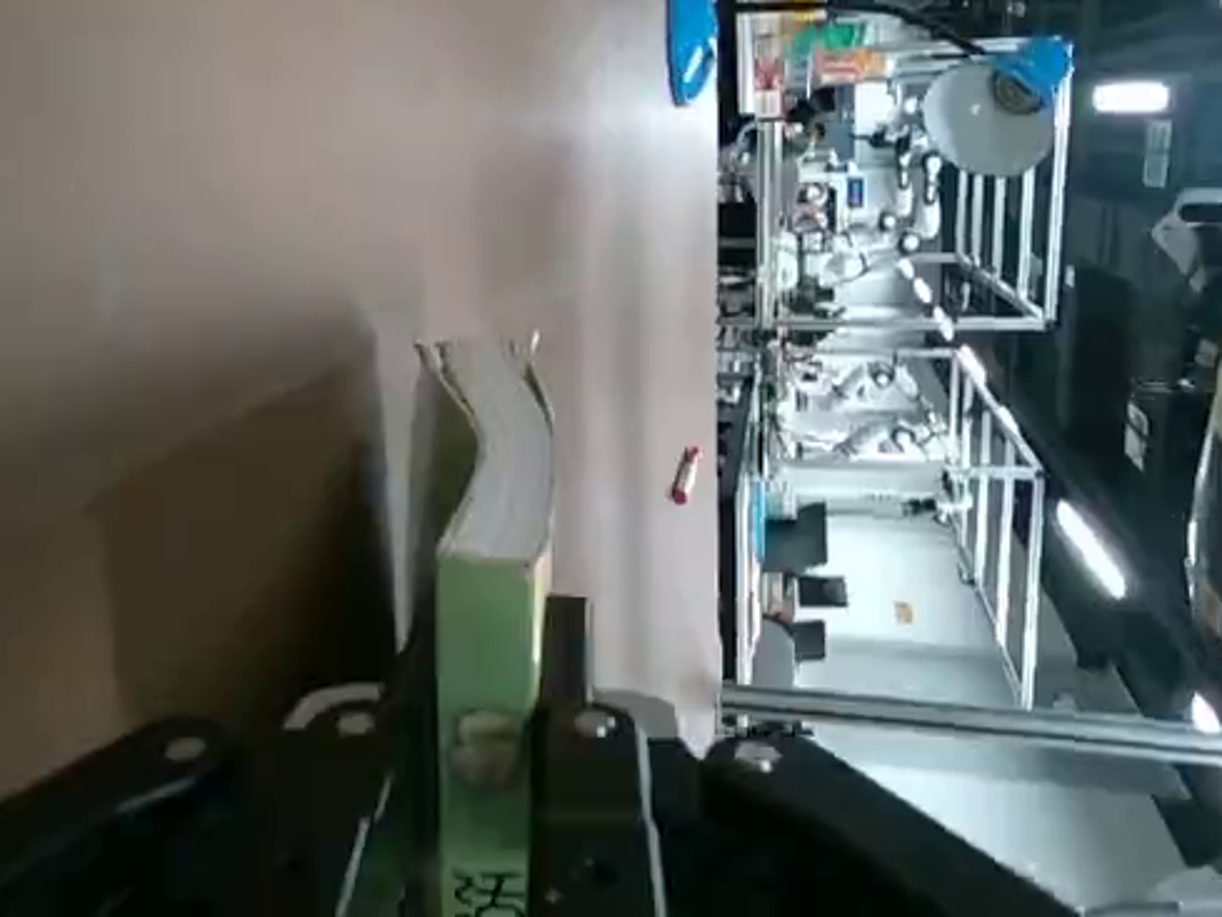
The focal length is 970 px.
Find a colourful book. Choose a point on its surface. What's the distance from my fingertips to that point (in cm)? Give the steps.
Where the fingertips would meet: pixel (507, 645), depth ~ 15.6 cm
Colourful book: pixel (491, 593), depth ~ 12.2 cm
Forward = object depth - fingertip depth = 12.2 - 15.6 = -3.4 cm
Right of the fingertips ~ 0.0 cm
Down from the fingertips ~ -1.8 cm
Distance = sqrt(forward**2 + right**2 + down**2) = sqrt((-3.4)**2 + 0.0**2 + (-1.8)**2) = 3.8 cm
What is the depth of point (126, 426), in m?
0.170
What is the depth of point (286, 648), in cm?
22.1
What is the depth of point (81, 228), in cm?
16.2
